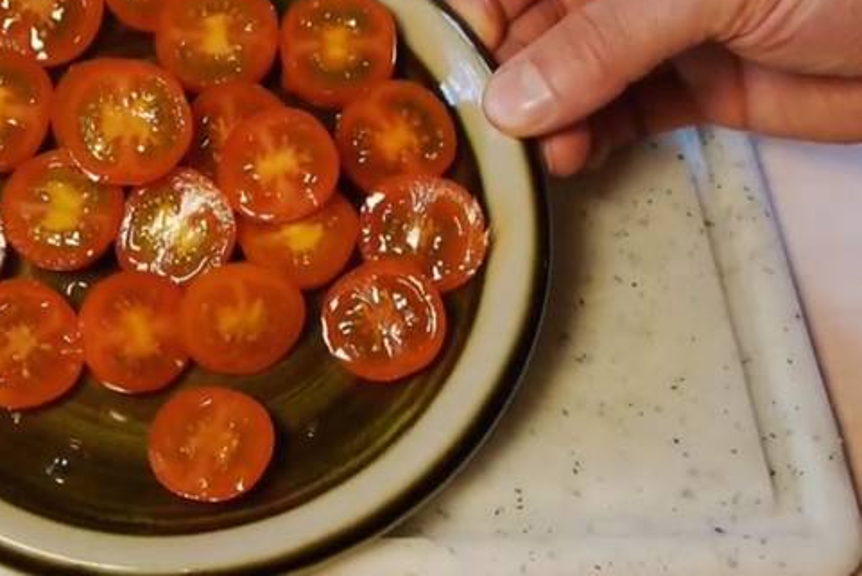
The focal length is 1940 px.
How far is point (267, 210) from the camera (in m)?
0.416
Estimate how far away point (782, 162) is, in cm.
46.8
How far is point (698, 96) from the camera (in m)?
0.461
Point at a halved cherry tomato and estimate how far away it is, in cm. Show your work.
Location: (122, 119)
Opposite edges: (56, 90), (185, 149)
Span in the image = sqrt((185 - 56)^2 + (149 - 90)^2) = 142 px
Real span: about 3.1 cm
Distance from the camera = focal length * real span / span in the image = 1940 * 3.1 / 142 = 42.4 cm
